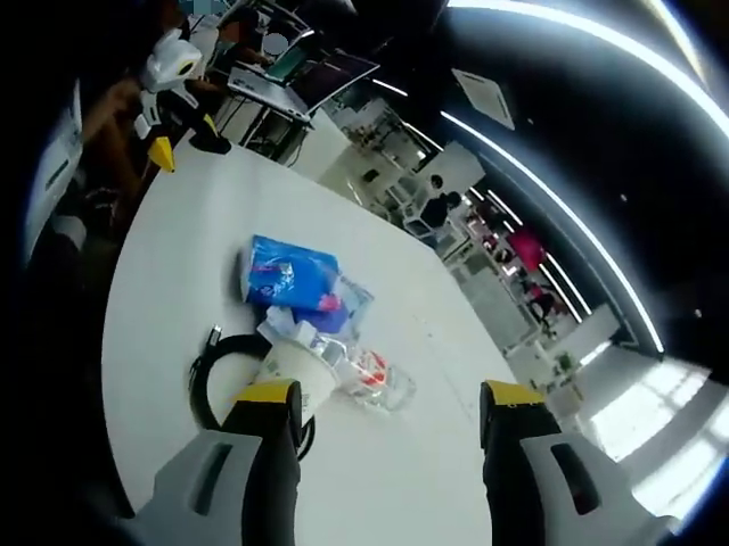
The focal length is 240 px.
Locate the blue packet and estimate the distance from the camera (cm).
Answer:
(285, 273), 26.8 cm

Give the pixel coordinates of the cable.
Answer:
[202,387]

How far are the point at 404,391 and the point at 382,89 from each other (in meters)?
6.26

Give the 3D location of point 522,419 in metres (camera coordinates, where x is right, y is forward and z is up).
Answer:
(0.050, 0.069, -0.053)

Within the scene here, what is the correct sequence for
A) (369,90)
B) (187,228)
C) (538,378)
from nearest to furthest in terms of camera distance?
1. (187,228)
2. (538,378)
3. (369,90)

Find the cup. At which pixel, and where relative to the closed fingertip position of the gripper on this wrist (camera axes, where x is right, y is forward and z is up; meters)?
(291, 370), offset (-0.089, 0.044, -0.019)

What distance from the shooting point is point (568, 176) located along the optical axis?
8.618 feet

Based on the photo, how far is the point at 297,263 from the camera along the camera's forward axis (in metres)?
0.28

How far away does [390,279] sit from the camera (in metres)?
0.61

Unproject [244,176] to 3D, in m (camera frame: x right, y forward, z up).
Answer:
(-0.302, 0.408, 0.209)

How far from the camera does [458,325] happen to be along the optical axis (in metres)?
0.77

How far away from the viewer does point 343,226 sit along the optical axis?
1.995 feet

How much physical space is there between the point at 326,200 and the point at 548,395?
125.49 inches

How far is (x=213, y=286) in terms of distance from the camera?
0.23 metres

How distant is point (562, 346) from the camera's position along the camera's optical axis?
4.38 m

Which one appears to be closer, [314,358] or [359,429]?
[314,358]

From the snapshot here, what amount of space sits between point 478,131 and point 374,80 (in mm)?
2767

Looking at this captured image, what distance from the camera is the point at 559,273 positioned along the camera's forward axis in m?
4.54

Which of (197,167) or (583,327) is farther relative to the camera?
(583,327)

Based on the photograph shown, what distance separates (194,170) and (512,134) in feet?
14.18
